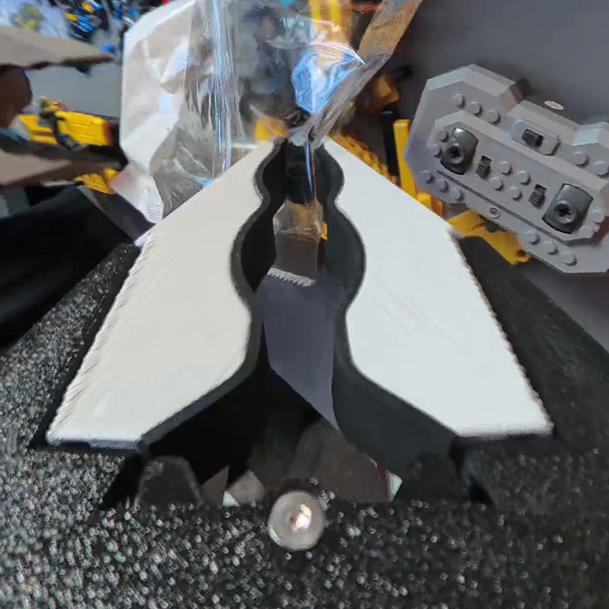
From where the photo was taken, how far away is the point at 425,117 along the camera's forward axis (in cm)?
21.6

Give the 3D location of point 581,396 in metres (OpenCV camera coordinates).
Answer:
(0.037, 0.011, 0.073)

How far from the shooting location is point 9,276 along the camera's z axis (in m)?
0.535

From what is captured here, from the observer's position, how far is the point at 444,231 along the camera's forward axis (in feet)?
0.323

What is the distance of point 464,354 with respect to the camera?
0.078 meters

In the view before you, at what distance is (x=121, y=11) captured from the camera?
36.1 cm

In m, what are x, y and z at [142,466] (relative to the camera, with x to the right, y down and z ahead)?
(-0.020, 0.018, 0.067)

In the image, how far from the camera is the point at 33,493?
0.208ft

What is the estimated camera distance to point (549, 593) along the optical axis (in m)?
0.054

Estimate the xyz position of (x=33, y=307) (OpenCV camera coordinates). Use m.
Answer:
(-0.277, -0.005, 0.530)

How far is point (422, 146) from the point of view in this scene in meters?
0.226

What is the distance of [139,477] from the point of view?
0.219ft
